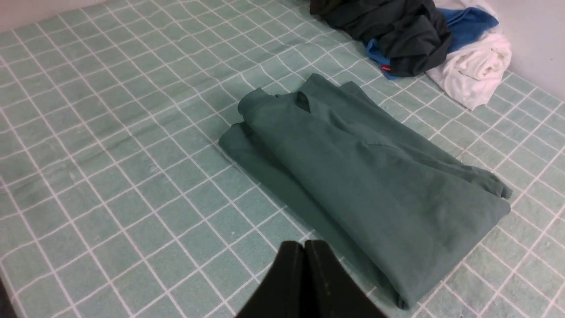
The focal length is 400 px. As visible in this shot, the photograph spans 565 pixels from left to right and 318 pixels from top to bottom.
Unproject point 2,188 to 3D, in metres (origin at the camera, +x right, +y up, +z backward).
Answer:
(-0.354, -0.028, -0.492)

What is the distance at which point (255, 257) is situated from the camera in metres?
0.464

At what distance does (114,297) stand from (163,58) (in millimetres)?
416

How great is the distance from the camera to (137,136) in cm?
56.5

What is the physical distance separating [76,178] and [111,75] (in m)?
0.206

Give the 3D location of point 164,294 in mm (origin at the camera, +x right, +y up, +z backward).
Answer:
(-134, -136, -427)

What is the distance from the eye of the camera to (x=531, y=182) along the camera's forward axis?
573 mm

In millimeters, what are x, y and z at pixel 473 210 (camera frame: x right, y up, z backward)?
(221, -54, -486)

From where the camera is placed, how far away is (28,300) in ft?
1.351

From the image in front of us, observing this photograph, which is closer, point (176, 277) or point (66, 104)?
point (176, 277)

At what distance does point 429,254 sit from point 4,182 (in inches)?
20.42

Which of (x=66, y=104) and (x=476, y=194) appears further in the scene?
(x=66, y=104)

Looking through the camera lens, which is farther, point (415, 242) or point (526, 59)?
point (526, 59)

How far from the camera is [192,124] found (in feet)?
1.934

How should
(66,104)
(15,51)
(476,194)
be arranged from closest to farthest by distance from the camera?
(476,194), (66,104), (15,51)

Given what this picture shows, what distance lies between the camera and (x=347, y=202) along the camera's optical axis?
47.9 centimetres

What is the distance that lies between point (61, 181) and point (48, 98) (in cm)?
16.5

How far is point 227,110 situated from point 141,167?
0.156 meters

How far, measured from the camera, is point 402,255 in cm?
44.0

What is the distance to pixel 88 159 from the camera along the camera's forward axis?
0.532m

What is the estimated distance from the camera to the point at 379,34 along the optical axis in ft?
2.290

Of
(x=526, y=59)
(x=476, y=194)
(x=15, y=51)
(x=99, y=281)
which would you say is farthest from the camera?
(x=526, y=59)

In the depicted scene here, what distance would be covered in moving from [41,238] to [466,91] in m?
0.651
